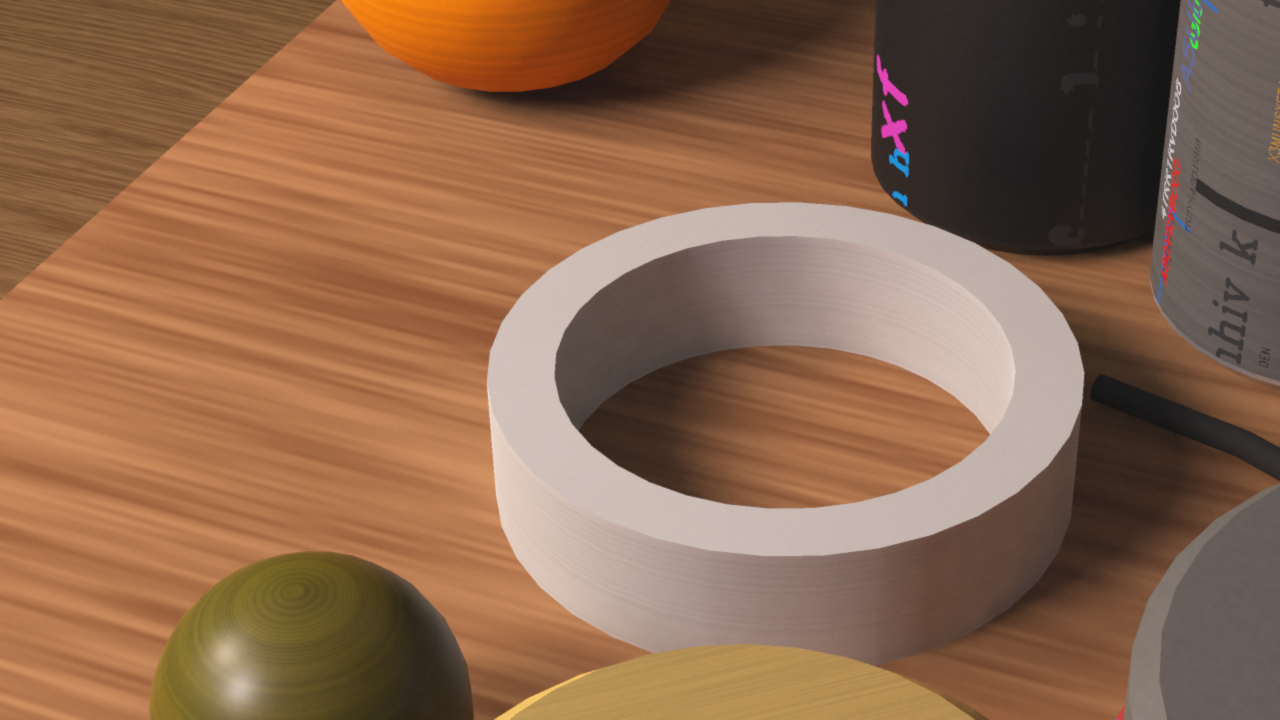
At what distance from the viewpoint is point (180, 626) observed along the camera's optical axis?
33.7cm

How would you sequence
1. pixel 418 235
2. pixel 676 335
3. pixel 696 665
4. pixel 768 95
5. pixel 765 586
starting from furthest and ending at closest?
1. pixel 768 95
2. pixel 418 235
3. pixel 676 335
4. pixel 765 586
5. pixel 696 665

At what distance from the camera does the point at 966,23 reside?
44.3 cm

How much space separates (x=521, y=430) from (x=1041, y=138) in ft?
0.400

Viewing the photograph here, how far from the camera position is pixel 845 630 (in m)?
0.375

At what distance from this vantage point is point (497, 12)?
487mm

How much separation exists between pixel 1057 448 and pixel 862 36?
0.181 metres

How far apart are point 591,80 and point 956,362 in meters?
0.134

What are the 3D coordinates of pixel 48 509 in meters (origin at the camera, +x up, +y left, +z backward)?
(-0.025, 0.101, -0.417)

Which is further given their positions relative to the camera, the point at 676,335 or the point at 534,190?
the point at 534,190

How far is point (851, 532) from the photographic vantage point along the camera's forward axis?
36.9 centimetres

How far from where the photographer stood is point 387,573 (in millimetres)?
341

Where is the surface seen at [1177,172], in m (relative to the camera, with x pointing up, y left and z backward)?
(0.033, -0.094, -0.429)

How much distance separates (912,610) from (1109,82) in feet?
0.394

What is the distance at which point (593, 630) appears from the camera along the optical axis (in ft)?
1.275

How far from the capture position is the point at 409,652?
0.330 meters

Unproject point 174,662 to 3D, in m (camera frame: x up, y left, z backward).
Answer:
(-0.041, 0.063, -0.332)

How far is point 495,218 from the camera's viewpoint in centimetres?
48.7

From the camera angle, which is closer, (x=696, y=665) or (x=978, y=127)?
(x=696, y=665)

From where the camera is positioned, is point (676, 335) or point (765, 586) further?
point (676, 335)

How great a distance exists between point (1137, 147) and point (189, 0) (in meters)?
1.626

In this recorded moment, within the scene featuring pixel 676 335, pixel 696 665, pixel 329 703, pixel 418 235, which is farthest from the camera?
pixel 418 235
